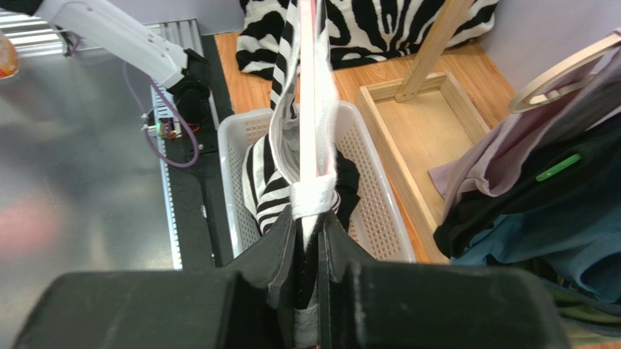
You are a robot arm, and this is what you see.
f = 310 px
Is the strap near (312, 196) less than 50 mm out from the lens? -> Nope
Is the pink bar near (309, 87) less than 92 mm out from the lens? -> Nope
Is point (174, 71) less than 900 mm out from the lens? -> Yep
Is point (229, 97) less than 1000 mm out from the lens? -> Yep
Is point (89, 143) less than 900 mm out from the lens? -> Yep
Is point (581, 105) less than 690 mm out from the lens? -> Yep
